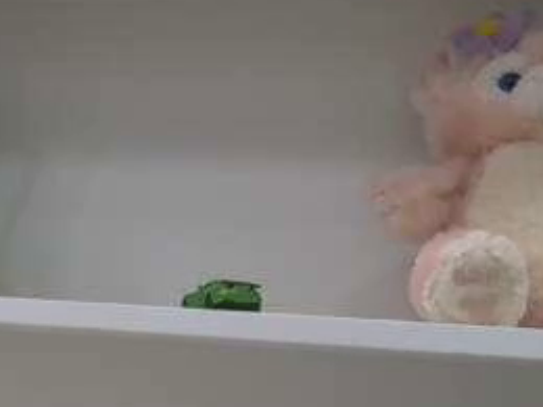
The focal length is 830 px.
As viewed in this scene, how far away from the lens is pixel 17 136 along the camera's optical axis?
2.775 ft

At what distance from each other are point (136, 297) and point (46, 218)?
0.127m

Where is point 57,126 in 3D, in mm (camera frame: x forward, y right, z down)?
(842, -220, -79)

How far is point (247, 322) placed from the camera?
20.95 inches

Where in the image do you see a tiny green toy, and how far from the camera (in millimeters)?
(224,297), 563 millimeters

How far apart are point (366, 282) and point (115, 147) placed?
282 millimetres

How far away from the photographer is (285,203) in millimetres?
793

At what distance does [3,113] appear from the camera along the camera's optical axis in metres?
0.854

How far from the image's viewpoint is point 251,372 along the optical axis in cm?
76.3

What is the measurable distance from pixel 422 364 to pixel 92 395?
1.034ft

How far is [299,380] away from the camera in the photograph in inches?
29.73

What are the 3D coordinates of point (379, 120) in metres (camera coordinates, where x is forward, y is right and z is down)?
(0.797, 0.098, -0.075)

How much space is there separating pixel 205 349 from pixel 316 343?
26.9 centimetres

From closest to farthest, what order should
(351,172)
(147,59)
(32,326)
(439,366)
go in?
1. (32,326)
2. (439,366)
3. (351,172)
4. (147,59)

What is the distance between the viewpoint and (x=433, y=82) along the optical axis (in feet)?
2.341

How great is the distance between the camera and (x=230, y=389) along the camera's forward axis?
30.02 inches

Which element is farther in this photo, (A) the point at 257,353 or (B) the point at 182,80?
(B) the point at 182,80
